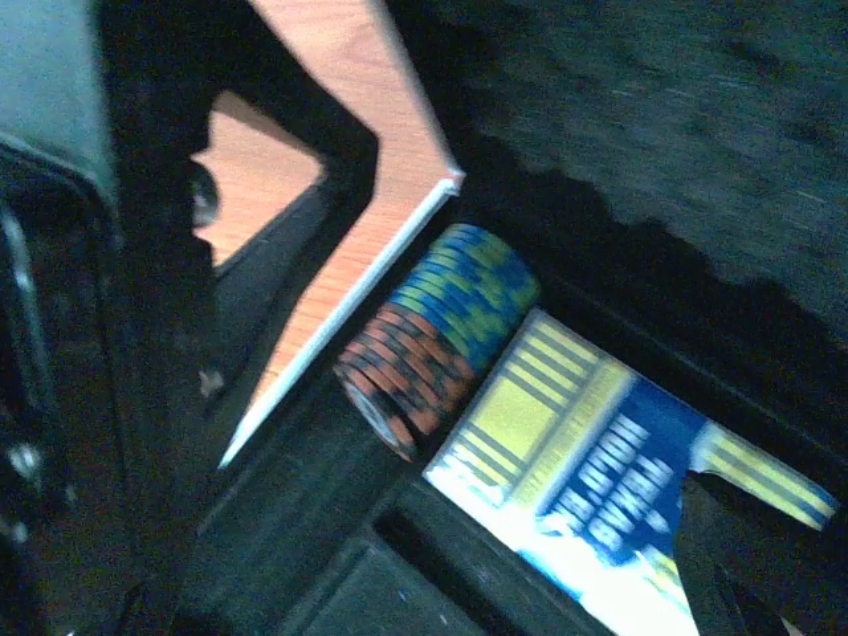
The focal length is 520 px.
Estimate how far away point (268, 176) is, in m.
0.246
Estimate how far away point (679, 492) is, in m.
0.142
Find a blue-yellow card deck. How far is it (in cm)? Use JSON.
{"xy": [570, 453], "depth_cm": 15.2}
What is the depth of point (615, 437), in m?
0.149
